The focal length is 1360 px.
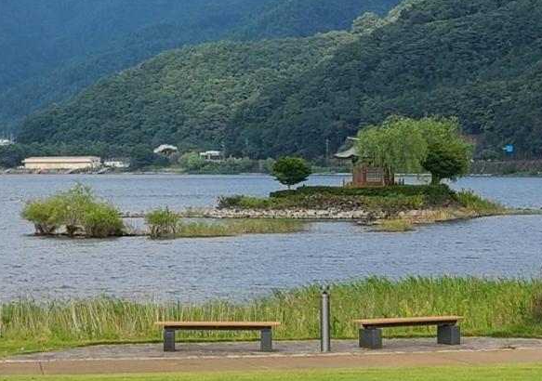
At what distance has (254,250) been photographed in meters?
74.8

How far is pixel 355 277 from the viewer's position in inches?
2162

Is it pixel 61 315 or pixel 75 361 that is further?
pixel 61 315

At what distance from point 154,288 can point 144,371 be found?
32.7 meters

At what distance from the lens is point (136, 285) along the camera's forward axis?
53.1 meters

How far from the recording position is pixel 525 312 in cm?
2748

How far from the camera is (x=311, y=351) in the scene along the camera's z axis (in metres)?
22.0

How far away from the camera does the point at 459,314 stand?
29004mm

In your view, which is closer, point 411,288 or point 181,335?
point 181,335

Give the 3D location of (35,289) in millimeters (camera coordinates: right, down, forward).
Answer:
(-9112, 3844, 52494)

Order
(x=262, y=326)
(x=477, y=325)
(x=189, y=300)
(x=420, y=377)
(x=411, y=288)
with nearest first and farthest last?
1. (x=420, y=377)
2. (x=262, y=326)
3. (x=477, y=325)
4. (x=411, y=288)
5. (x=189, y=300)

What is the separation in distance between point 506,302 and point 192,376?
13370mm

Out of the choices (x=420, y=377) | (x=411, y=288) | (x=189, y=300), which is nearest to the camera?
(x=420, y=377)

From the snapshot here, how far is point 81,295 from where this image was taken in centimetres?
4796

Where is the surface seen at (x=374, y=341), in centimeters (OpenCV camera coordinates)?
(167, 245, 2240)

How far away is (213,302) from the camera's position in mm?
30974

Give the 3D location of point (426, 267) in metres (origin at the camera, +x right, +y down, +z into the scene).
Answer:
(7.00, 3.45, 62.34)

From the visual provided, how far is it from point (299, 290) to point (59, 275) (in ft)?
72.7

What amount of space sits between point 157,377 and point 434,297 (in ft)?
49.0

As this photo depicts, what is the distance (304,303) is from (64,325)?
6.58 metres

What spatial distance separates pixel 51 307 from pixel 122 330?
4.55 metres

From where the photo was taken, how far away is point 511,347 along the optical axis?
72.9 ft

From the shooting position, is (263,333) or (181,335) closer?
(263,333)
